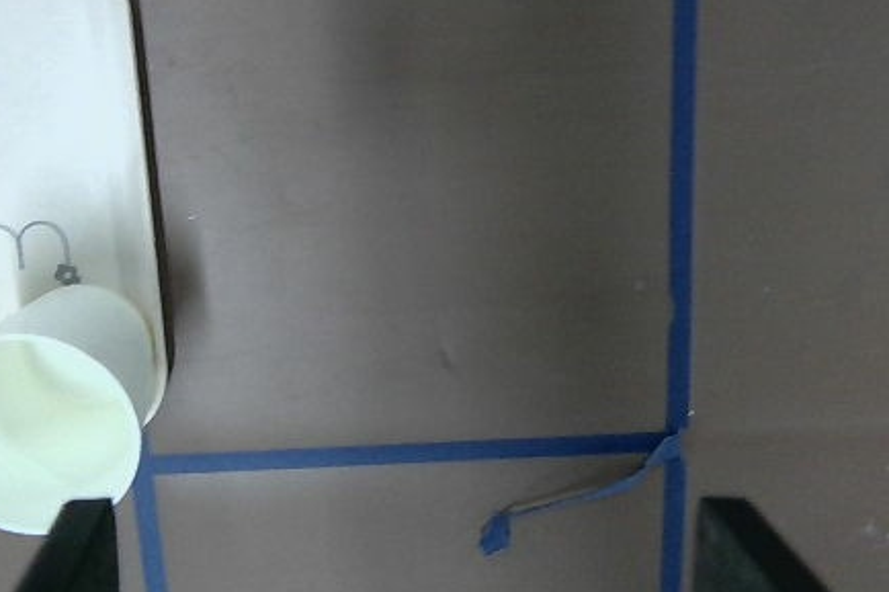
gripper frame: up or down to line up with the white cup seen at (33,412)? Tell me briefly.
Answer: It's down.
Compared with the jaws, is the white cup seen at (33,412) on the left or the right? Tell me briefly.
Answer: Left, as far as I can tell.
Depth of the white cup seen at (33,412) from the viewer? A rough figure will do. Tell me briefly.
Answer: Roughly 40 cm from the viewpoint.
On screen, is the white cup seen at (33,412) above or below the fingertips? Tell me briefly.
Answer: In the photo, the white cup seen at (33,412) is above the fingertips.
